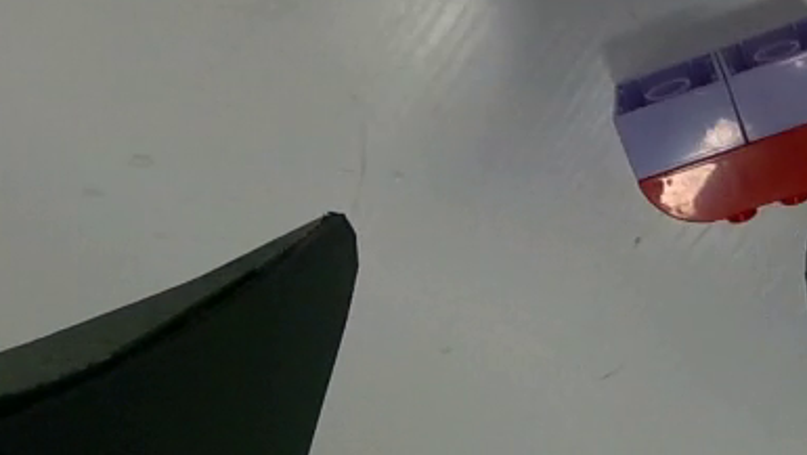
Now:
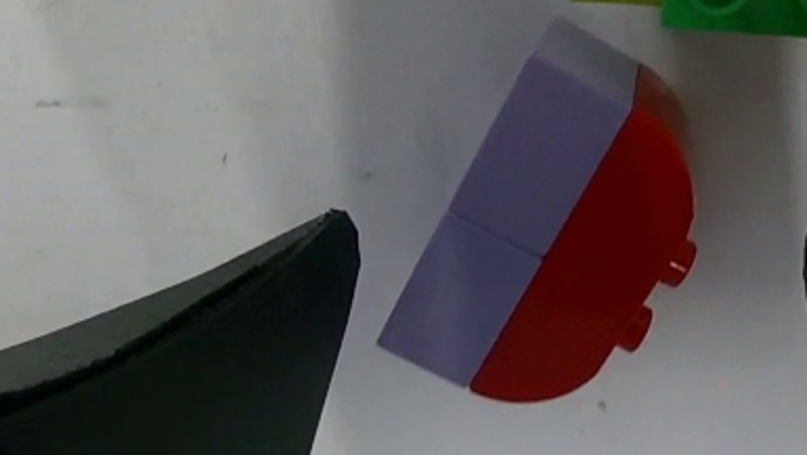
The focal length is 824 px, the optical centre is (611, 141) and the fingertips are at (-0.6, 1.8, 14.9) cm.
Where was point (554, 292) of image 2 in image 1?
[731, 165]
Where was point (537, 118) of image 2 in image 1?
out of view
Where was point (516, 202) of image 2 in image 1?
[762, 104]
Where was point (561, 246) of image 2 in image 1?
[761, 143]
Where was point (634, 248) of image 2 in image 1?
[789, 174]
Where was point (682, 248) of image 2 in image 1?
[805, 193]
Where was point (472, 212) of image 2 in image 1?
[736, 91]
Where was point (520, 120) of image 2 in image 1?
[805, 66]
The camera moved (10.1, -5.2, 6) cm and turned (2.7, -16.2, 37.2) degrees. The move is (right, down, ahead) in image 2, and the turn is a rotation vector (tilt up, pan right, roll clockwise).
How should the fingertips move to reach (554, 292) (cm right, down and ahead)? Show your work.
Same point in image 1: (731, 165)
Lens distortion: small
Corrected for the turn = (731, 165) rotated by (-2.7, 16.2, -37.2) degrees = (971, 43)
Shift in x = 971 − 554 = 417 px
Pixels from centre = 971 − 611 = 360 px
Depth = (focal length × move right − pixels from centre × move ahead) ÷ shift = (824 × 10.1 − 360 × 6) ÷ 417 = (8322.4 − 2160) ÷ 417 = 6162.4 ÷ 417 = 14.8 cm
Right of the camera = (x − centre x) × depth ÷ focal length = (554 − 611) × 14.8 ÷ 824 = -1.0 cm
Down from the camera = (y − centre y) × depth ÷ focal length = (292 − 141) × 14.8 ÷ 824 = 2.7 cm
From the fingertips = (right, down, depth) − fingertips = (-1.0, 2.7, 14.8) − (-0.6, 1.8, 14.9) = (-0.4, 0.9, -0.1) cm
Would the fingertips close on that exact spot? yes
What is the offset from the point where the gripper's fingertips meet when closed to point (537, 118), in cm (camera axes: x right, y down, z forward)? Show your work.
Same point in image 1: out of view, so can't triangulate
Estimated depth ≈ 13.6 cm
Right of the camera = (x − centre x) × depth ÷ focal length = (537 − 611) × 13.6 ÷ 824 = -1.2 cm
Down from the camera = (y − centre y) × depth ÷ focal length = (118 − 141) × 13.6 ÷ 824 = -0.4 cm
From the fingertips = (right, down, depth) − fingertips = (-1.2, -0.4, 13.6) − (-0.6, 1.8, 14.9) = (-0.6, -2.2, -1.3) cm
Would the fingertips close on that exact spot? no
